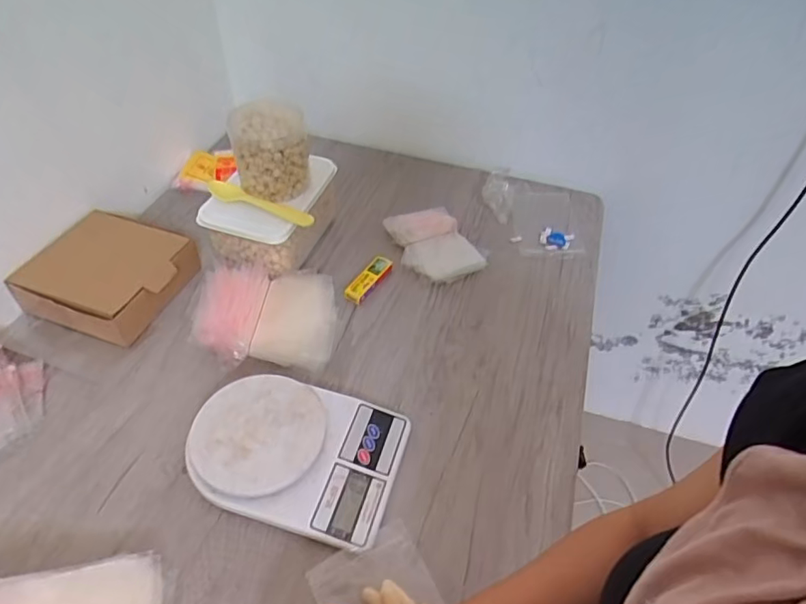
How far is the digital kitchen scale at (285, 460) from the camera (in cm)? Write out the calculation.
Opposite edges: (193, 422), (392, 487)
True span ≈ 21.8 cm
Apparent span = √((392 − 193)² + (487 − 422)²) = 209 px
Focal length ≈ 540 px
Distance = focal length × true span / apparent span = 540 × 21.8 / 209 = 56.3 cm
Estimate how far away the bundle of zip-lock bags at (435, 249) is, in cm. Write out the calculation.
Opposite edges: (417, 211), (451, 282)
True span ≈ 11.6 cm
Apparent span = √((451 − 417)² + (282 − 211)²) = 79 px
Distance = focal length × true span / apparent span = 540 × 11.6 / 79 = 79.3 cm
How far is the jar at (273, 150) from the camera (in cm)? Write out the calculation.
Opposite edges: (271, 98), (272, 201)
True span ≈ 13.6 cm
Apparent span = √((272 − 271)² + (201 − 98)²) = 103 px
Distance = focal length × true span / apparent span = 540 × 13.6 / 103 = 71.3 cm
